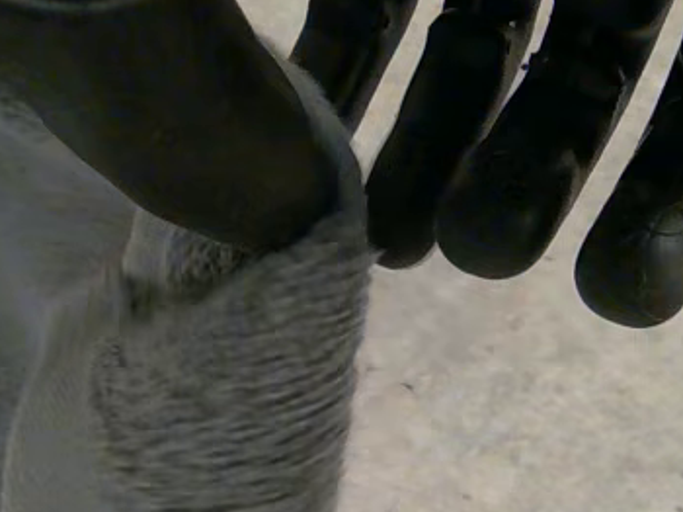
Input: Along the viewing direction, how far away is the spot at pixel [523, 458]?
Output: roughly 61.7 cm
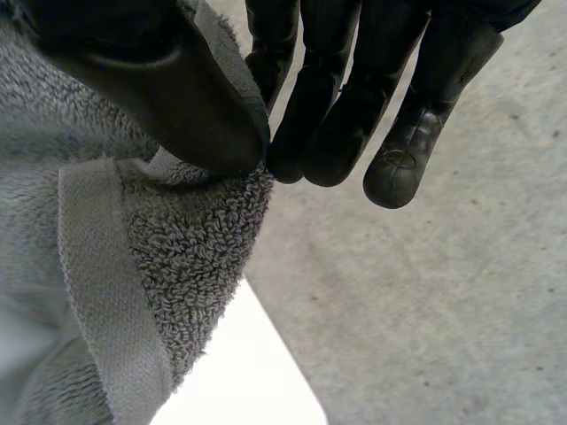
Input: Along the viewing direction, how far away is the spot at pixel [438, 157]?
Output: roughly 59.2 cm
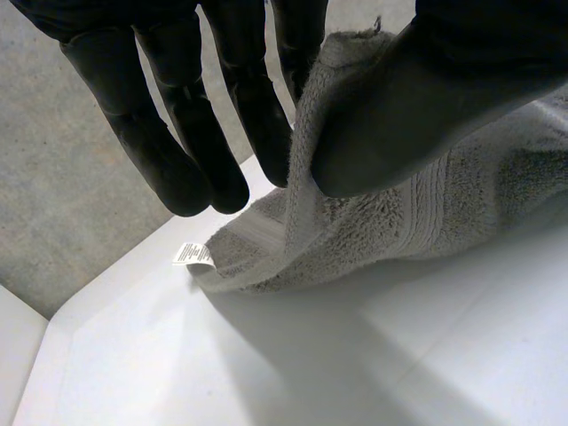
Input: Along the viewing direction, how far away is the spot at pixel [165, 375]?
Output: roughly 28.6 cm
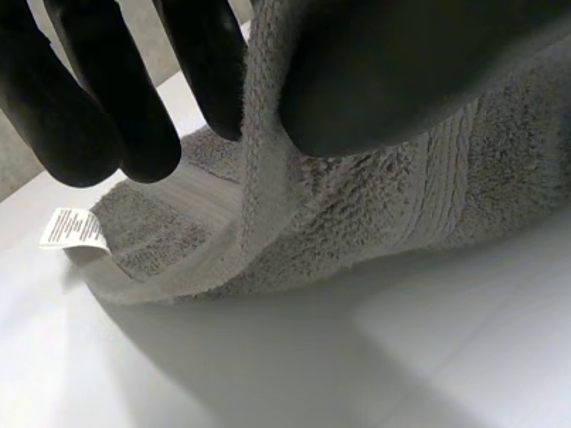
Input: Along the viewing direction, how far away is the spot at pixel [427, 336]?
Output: roughly 19.7 cm
